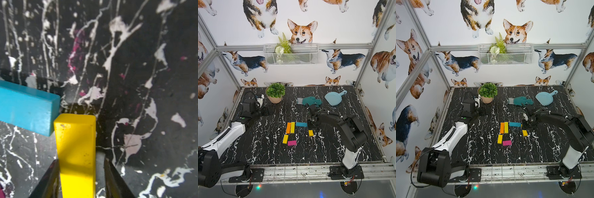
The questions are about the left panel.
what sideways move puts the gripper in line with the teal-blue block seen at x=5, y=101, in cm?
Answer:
6.2 cm to the left or so.
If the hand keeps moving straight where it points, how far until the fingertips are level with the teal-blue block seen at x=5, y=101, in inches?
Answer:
About 0.6 in, forward only.
